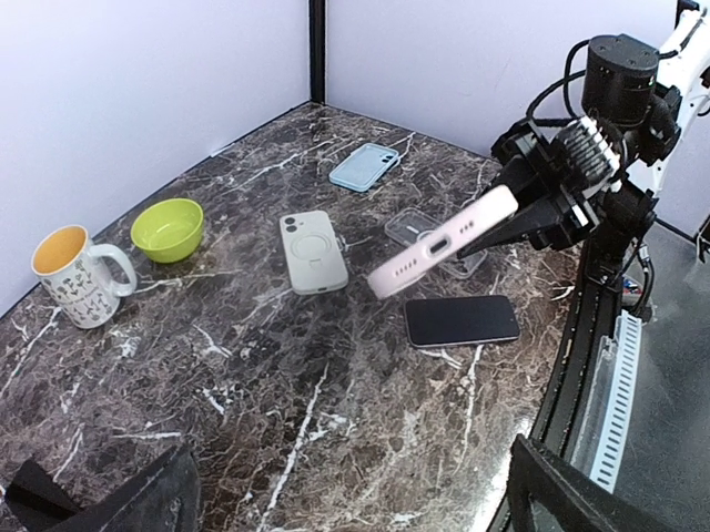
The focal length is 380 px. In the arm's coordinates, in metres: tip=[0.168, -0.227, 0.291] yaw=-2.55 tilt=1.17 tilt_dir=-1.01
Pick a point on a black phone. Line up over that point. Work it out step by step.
Black phone: at (449, 320)
Spot straight below the gripper: below the image
Error right in the image ≈ 0.138 m
Error up in the image ≈ 0.243 m
Image right, in the arm's axes = (cos(yaw), sin(yaw)) = (cos(-2.55), sin(-2.55)) = (-0.830, -0.558)
Image up, in the arm's axes = (-sin(yaw), cos(yaw)) = (0.558, -0.830)
Move = error right · image right + error up · image up = 0.138 · (-0.830, -0.558) + 0.243 · (0.558, -0.830) = (0.021, -0.279) m
Target = tip + move = (0.168, -0.227) + (0.021, -0.279) = (0.189, -0.506) m
Length of the move = √(0.021² + (-0.279)²) = 0.280 m
Lined up before the move (within 0.02 m)? 0.280 ≥ 0.02, so no
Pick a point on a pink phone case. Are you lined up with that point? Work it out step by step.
Pink phone case: at (411, 261)
Spot straight below the gripper: below the image
Error right in the image ≈ 0.041 m
Error up in the image ≈ 0.141 m
Image right, in the arm's axes = (cos(yaw), sin(yaw)) = (cos(-2.55), sin(-2.55)) = (-0.830, -0.558)
Image up, in the arm's axes = (-sin(yaw), cos(yaw)) = (0.558, -0.830)
Move = error right · image right + error up · image up = 0.041 · (-0.830, -0.558) + 0.141 · (0.558, -0.830) = (0.045, -0.140) m
Target = tip + move = (0.168, -0.227) + (0.045, -0.140) = (0.213, -0.367) m
Length of the move = √(0.045² + (-0.140)²) = 0.147 m
Lined up (within 0.02 m)? 0.147 ≥ 0.02, so no
